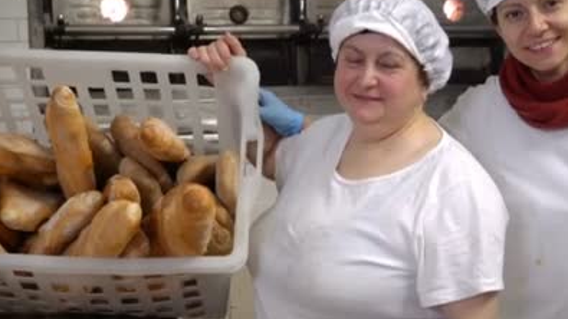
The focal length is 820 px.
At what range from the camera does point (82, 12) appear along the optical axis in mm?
2732

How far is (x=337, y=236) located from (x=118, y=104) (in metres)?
0.38

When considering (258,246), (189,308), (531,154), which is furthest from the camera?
(531,154)

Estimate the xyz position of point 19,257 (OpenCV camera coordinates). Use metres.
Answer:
(-0.29, 0.11, 0.92)

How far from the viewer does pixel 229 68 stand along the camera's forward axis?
1159mm

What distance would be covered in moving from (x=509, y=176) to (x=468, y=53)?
159 cm

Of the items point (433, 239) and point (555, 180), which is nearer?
point (433, 239)

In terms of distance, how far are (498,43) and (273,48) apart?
88 cm

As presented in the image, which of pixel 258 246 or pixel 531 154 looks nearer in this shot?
pixel 258 246

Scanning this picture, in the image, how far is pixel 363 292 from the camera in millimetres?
1219

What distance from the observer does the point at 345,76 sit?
1280 mm

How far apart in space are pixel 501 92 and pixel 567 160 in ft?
0.69

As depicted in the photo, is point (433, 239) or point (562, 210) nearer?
point (433, 239)

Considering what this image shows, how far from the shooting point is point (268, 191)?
9.05 ft

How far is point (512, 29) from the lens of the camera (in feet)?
5.06

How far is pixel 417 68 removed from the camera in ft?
4.25

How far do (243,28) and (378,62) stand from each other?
62.1 inches

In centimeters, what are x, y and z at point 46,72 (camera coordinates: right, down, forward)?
(-33, -12, 117)

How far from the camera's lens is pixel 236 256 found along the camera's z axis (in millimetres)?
944

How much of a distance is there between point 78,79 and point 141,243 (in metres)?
0.33

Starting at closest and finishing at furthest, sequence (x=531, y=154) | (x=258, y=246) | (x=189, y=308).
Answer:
(x=189, y=308) → (x=258, y=246) → (x=531, y=154)

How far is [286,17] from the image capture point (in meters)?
2.92

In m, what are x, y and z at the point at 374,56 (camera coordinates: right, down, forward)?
(0.14, -0.16, 1.27)
